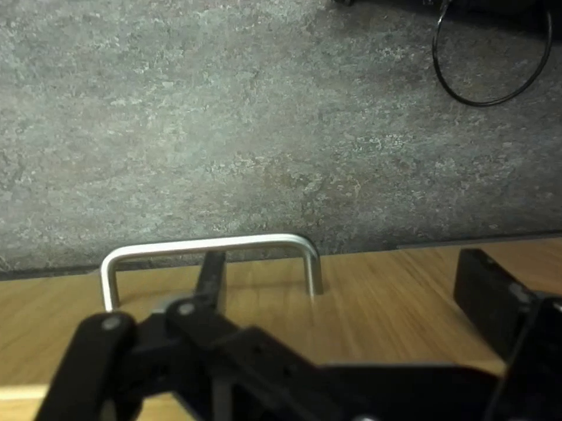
For this image, is the camera closer to the point at column 250, row 17 or not, when compared with the point at column 224, row 396?
No.
What depth does the camera see the point at column 105, row 40 at? [m]
0.907 metres.
What's the camera's distance to the point at column 300, row 185? [m]
0.946 metres.
Does the camera see the point at column 357, row 378 from a shorter distance than the point at column 143, row 239?
Yes.
Looking at this photo, what's the depth of the point at column 370, row 228? [m]
0.957 metres.
